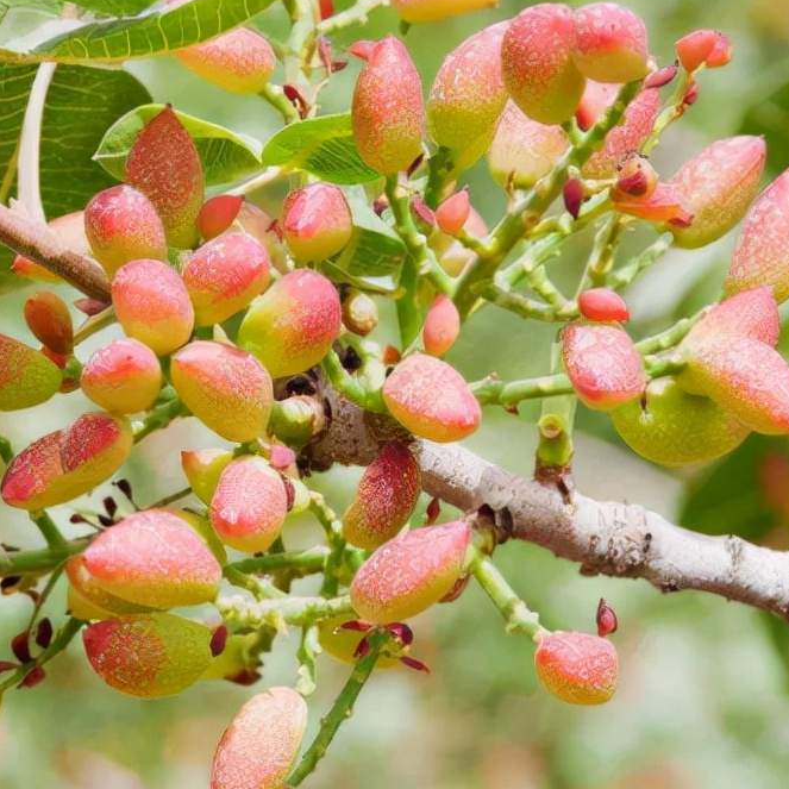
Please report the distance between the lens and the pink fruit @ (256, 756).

0.30 m

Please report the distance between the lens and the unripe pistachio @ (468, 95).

0.30 m

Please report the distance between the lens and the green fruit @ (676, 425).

0.30 m

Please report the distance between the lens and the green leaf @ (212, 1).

0.28 m

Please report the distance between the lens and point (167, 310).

0.29 m

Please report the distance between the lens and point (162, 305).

0.29 m

